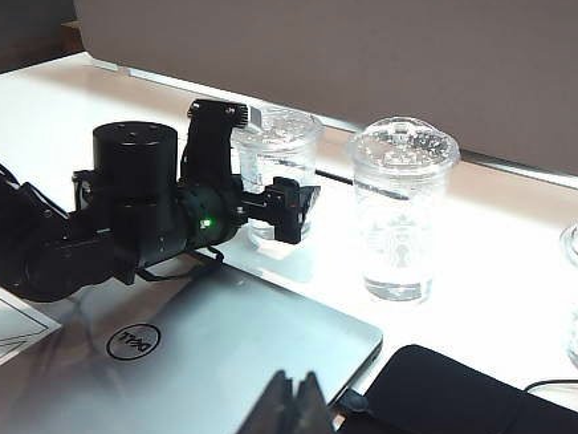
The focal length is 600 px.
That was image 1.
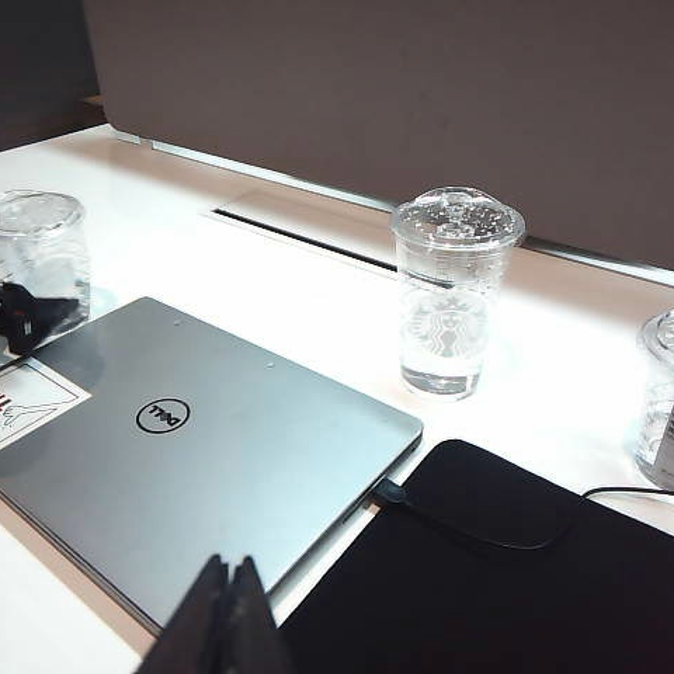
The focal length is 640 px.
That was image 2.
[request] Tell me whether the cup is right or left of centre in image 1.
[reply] right
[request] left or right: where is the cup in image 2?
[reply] right
